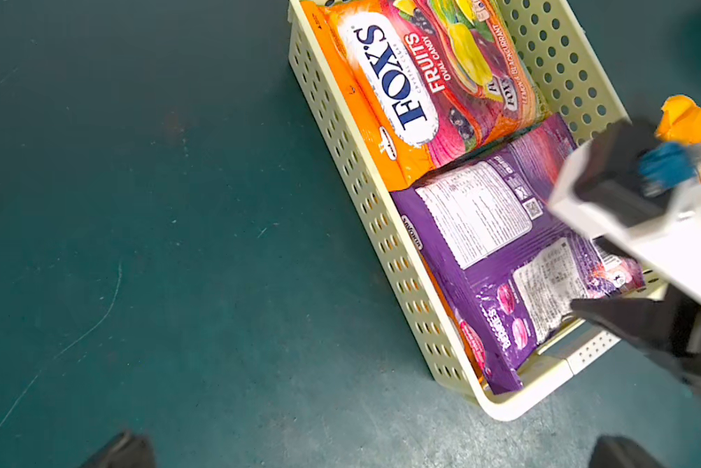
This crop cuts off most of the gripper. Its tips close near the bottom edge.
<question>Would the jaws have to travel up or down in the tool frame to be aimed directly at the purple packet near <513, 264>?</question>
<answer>Down.</answer>
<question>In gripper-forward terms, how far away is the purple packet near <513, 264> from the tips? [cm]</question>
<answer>About 19.2 centimeters.</answer>
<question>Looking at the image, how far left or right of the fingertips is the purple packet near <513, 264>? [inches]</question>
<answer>Right by 3.6 inches.</answer>
